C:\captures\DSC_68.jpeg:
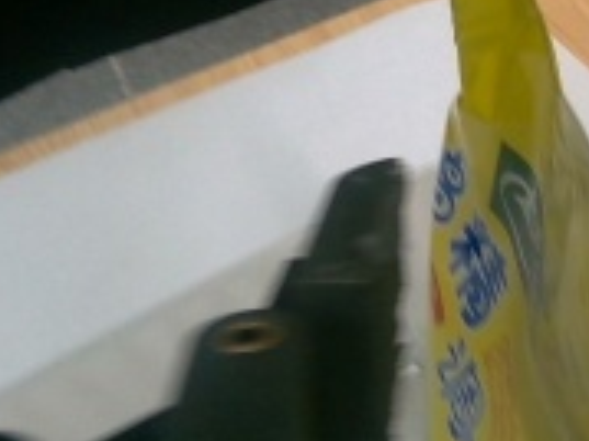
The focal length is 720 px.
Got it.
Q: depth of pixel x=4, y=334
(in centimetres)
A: 34.1
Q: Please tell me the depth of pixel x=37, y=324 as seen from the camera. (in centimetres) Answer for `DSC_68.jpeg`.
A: 34.0
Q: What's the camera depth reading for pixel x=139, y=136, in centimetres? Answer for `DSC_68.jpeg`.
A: 39.8
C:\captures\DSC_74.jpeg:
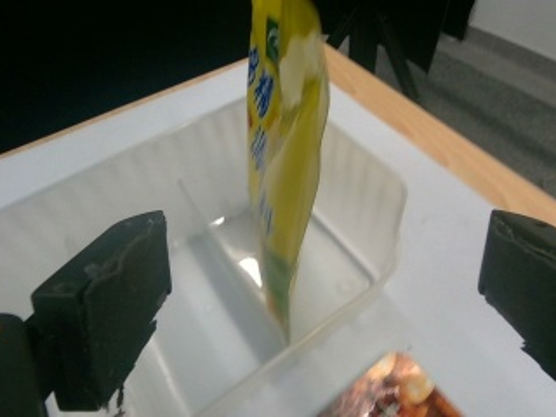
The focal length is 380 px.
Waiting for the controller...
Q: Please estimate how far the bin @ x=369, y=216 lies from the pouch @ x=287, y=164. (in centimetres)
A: 13.8
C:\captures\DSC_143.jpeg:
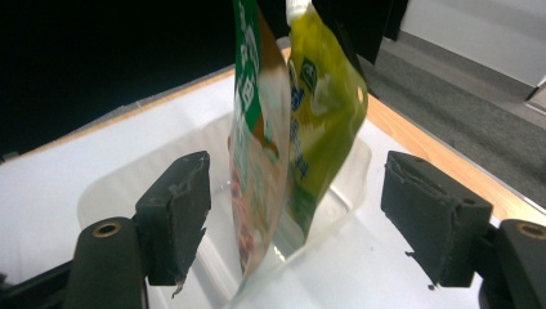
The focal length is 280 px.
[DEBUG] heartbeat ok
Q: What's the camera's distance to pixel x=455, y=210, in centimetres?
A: 6.6
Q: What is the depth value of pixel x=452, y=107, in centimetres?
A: 132.3
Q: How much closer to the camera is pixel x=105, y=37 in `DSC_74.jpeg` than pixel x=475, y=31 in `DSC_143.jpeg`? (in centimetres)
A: 39.8
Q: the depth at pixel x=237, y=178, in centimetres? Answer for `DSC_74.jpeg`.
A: 28.5
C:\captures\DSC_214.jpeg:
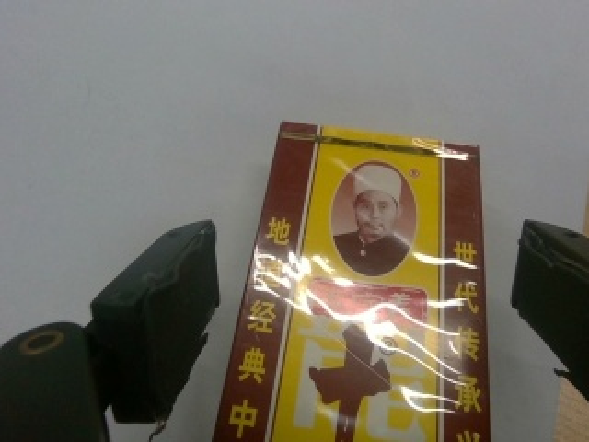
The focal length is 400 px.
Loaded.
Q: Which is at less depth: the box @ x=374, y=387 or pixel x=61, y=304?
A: box @ x=374, y=387
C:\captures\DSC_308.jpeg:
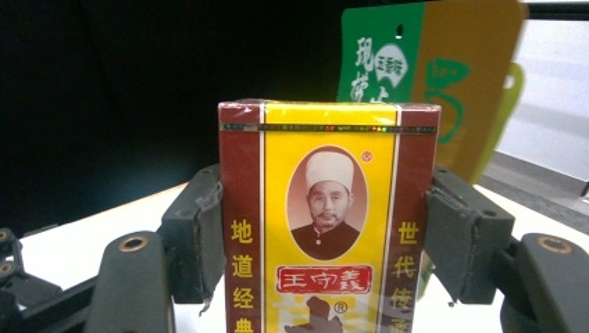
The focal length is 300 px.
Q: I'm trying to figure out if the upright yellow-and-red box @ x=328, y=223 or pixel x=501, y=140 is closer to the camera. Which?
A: upright yellow-and-red box @ x=328, y=223
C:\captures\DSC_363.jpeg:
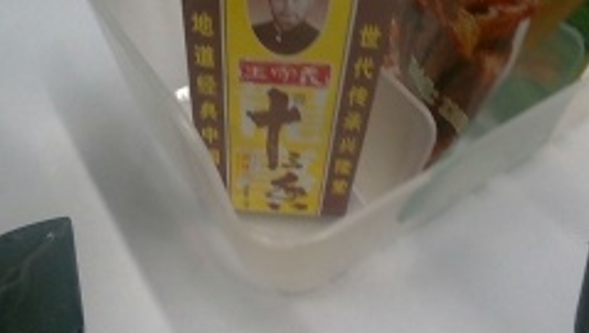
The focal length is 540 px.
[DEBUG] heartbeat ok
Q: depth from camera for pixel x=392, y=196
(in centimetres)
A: 16.8
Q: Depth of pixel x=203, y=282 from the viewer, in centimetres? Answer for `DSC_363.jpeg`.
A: 20.7
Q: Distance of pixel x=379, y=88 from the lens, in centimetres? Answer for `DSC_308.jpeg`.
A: 21.6
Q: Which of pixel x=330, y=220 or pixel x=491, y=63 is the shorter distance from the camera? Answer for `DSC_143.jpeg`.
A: pixel x=330, y=220
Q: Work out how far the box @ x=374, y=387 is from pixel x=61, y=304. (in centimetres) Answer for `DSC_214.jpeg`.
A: 9.6
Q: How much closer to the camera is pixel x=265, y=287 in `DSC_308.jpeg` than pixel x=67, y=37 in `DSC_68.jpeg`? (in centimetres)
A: 114.1
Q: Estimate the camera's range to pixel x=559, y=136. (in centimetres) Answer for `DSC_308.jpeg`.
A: 131.2
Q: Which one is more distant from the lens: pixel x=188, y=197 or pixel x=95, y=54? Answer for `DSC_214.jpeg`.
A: pixel x=95, y=54
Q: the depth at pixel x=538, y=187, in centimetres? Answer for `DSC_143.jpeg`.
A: 103.8
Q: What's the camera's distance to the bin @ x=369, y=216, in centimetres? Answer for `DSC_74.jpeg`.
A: 23.9
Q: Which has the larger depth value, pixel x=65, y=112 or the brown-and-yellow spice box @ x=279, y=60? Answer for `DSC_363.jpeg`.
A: pixel x=65, y=112
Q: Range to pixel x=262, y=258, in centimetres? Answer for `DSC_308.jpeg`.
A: 9.0
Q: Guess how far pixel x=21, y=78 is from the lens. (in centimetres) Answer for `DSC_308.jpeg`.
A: 86.8
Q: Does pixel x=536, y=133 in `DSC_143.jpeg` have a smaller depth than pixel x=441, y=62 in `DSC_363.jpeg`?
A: no
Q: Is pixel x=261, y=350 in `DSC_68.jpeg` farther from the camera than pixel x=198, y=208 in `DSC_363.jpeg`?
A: no
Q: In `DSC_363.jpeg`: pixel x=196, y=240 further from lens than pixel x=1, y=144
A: no
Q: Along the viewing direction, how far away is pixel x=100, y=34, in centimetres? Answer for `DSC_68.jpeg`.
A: 124.7
